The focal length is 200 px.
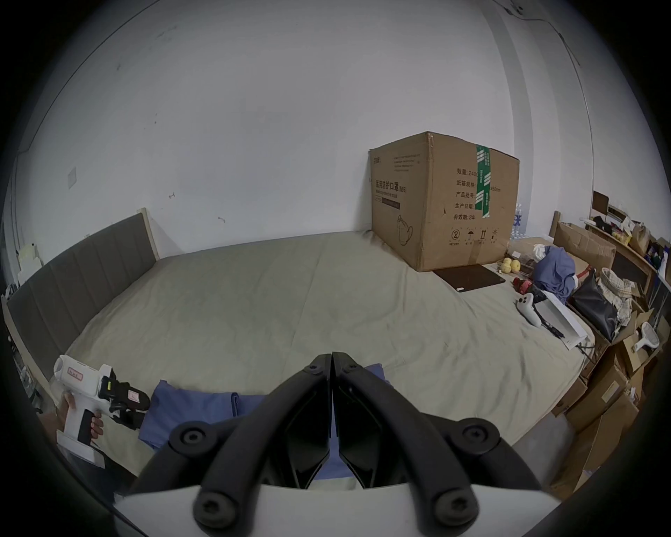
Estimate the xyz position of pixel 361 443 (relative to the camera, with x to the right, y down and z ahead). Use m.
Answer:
(0.012, 0.081, 0.068)

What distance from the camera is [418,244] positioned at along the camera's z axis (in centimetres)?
68.7

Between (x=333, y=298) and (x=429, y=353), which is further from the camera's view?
(x=333, y=298)

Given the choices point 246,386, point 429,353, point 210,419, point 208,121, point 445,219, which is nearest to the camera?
point 210,419

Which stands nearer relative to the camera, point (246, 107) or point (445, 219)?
point (445, 219)

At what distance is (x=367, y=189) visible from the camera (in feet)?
3.71

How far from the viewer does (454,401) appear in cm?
26.4

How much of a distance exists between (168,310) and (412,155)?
1026 mm

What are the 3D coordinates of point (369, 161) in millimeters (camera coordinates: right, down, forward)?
(202, -633, 1053)

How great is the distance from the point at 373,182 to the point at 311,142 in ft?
1.38

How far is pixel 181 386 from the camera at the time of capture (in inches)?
11.29

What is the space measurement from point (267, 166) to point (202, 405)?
43.60 inches

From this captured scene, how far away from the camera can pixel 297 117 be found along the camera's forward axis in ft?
2.88

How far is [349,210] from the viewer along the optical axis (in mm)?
1169

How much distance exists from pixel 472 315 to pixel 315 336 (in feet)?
1.41

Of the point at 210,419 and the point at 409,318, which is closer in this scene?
the point at 210,419

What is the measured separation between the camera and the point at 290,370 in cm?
35.5

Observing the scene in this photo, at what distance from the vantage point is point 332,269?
0.74m

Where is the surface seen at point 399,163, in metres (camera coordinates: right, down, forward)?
(0.264, -0.437, 0.722)

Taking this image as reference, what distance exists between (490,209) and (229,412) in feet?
3.30

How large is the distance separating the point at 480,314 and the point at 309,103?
1.25 metres

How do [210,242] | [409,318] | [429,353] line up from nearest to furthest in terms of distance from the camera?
1. [429,353]
2. [409,318]
3. [210,242]

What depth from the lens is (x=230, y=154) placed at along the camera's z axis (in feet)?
2.97
